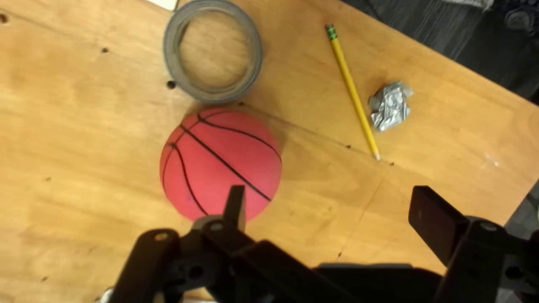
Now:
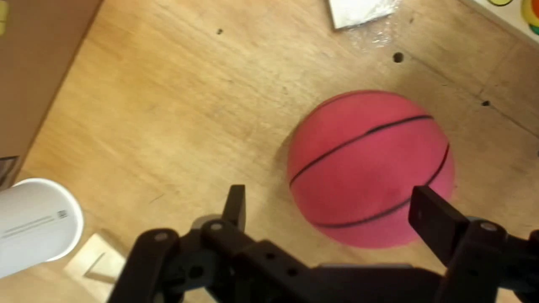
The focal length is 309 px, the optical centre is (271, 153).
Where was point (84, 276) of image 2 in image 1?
out of view
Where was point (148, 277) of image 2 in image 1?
on the gripper
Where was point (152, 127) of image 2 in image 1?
out of view
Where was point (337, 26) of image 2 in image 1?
out of view
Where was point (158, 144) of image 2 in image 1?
out of view
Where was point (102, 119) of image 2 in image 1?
out of view
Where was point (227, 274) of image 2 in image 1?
on the gripper
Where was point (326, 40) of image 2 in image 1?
out of view
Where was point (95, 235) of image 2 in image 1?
out of view
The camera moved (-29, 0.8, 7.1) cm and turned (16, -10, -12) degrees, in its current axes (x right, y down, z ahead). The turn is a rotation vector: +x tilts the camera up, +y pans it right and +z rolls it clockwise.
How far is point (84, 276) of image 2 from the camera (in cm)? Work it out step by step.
Same point in image 1: out of view, so can't triangulate
Depth by eye ≈ 31.6 cm
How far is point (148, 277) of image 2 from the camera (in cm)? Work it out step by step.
Same point in image 1: it moves with the camera, so can't triangulate
Depth by eye ≈ 8.8 cm
